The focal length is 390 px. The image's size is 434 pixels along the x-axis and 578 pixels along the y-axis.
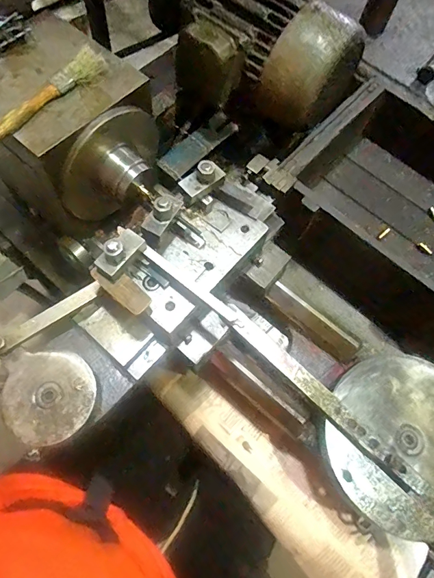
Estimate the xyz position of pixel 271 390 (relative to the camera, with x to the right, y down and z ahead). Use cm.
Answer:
(6.5, 12.1, 46.9)

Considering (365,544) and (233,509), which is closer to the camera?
(365,544)

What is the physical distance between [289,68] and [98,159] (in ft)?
1.043

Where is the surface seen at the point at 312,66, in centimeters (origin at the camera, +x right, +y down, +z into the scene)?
(13.3, -31.1, 52.9)

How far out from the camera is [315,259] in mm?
660

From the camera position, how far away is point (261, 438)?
1.767 ft

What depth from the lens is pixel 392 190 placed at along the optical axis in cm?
71.7

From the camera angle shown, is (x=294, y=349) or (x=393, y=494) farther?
(x=294, y=349)

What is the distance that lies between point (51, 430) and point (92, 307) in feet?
0.467

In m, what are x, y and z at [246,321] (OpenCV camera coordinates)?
(0.035, 0.039, 0.470)

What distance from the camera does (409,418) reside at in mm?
454

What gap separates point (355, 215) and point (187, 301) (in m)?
0.412

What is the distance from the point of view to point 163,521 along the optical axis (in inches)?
22.88

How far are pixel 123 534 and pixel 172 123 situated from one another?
2.015 feet

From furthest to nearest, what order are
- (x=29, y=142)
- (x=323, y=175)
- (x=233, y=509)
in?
(x=323, y=175), (x=233, y=509), (x=29, y=142)

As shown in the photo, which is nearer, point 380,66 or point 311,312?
point 311,312

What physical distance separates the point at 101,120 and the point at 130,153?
5.6 centimetres

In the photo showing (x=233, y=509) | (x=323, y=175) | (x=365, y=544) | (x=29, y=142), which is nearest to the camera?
(x=29, y=142)

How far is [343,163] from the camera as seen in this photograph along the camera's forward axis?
0.734m

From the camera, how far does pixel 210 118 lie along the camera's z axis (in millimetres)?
675

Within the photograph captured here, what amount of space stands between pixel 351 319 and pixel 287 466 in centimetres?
26.0

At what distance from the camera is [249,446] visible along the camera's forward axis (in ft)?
1.752

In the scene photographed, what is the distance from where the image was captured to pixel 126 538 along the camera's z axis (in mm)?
448
